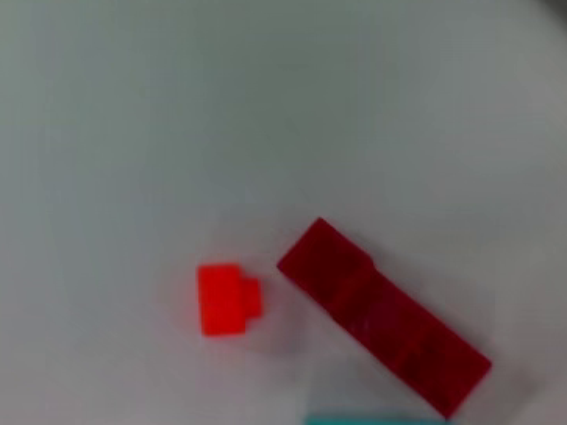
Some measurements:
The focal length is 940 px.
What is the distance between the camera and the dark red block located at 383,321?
~222 millimeters
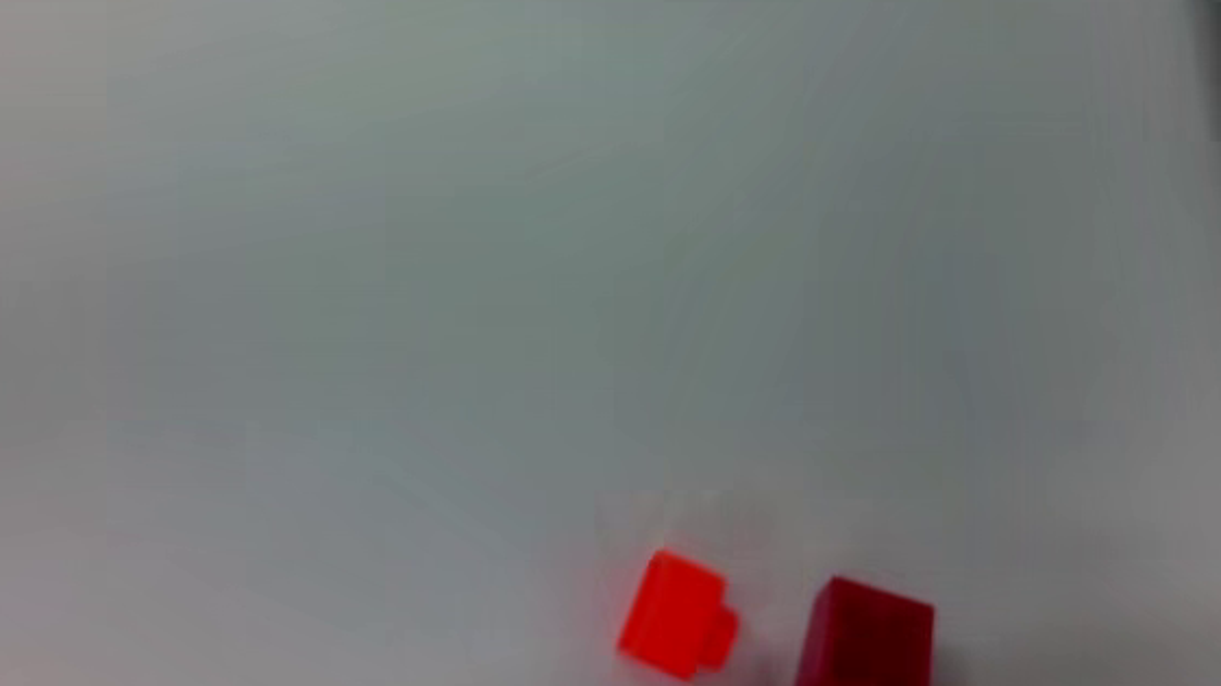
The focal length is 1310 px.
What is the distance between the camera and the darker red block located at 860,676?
~198 millimeters
